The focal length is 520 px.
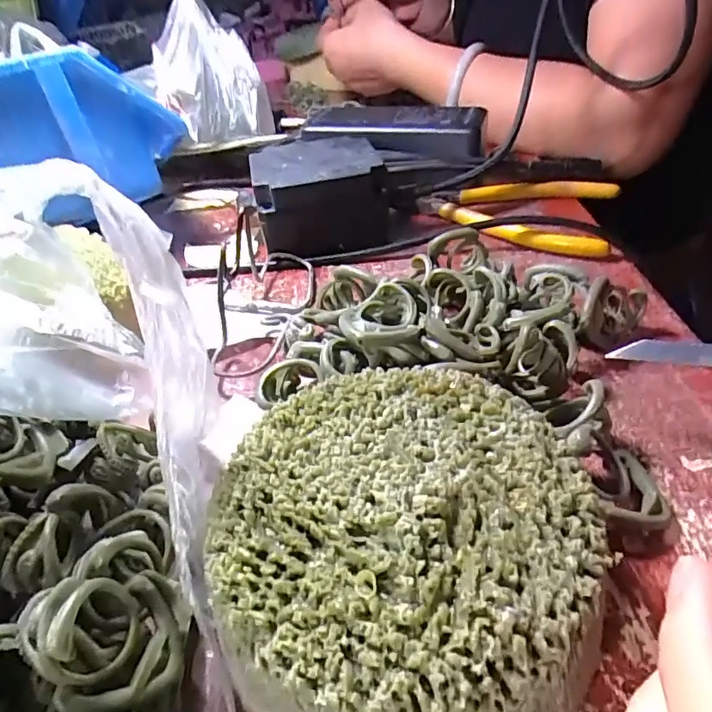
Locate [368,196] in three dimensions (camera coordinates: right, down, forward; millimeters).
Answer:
(7, -94, 303)

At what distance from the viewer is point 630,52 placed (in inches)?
14.12

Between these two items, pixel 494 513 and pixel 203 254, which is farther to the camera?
pixel 203 254

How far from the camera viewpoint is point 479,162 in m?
0.34

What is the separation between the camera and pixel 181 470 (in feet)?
0.47

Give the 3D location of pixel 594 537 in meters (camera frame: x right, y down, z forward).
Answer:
(0.057, 0.043, 0.123)

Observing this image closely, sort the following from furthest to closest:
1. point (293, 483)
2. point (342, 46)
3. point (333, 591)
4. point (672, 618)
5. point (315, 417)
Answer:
point (342, 46) > point (315, 417) > point (293, 483) > point (333, 591) > point (672, 618)

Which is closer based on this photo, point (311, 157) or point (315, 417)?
point (315, 417)

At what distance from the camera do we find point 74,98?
0.27 metres

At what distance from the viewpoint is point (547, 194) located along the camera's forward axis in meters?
0.36

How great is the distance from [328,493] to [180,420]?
47mm

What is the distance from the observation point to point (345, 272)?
0.25 meters

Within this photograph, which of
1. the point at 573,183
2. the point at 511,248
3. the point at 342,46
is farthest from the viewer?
the point at 342,46

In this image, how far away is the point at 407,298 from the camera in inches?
8.22

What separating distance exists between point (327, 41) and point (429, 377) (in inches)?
17.92

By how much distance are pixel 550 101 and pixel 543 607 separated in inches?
14.17

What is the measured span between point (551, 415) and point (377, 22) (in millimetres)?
416

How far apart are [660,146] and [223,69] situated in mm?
338

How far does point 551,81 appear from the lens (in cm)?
37.9

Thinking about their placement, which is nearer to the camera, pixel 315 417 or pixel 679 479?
pixel 315 417

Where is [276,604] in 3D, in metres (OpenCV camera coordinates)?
(-0.018, 0.055, 0.114)

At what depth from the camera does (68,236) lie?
0.892 ft

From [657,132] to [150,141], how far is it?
353 mm
